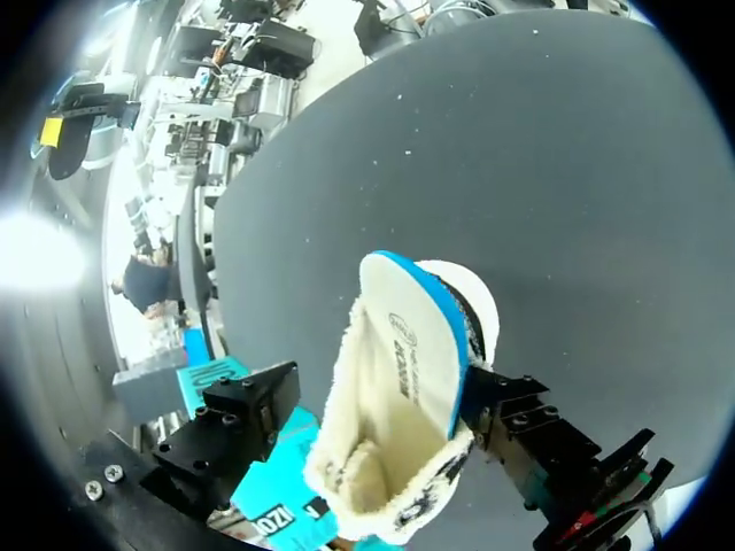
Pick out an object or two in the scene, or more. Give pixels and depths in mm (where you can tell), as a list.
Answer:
- fleecy shoe (384, 482)
- insole (408, 344): 97 mm

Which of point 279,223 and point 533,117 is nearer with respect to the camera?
point 533,117

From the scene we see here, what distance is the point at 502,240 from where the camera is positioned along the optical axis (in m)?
0.12

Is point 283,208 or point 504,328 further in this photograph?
point 283,208

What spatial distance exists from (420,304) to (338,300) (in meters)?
0.13

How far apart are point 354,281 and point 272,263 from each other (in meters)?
0.13

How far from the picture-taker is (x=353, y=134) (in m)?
0.17

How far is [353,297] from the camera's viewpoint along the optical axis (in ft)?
0.63

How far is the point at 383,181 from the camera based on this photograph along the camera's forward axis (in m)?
0.16

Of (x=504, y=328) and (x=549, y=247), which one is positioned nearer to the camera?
(x=549, y=247)

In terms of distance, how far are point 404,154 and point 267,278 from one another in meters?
0.22

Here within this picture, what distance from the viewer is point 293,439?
247 mm

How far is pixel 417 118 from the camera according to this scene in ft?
0.45

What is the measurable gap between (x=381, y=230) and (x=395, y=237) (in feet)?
0.04

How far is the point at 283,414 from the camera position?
0.08 metres

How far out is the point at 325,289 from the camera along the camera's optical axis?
0.21 metres

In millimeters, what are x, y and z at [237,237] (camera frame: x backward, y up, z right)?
(-339, 73, -221)

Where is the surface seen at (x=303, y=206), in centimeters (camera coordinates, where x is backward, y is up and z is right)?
(-22.0, 7.4, -6.9)
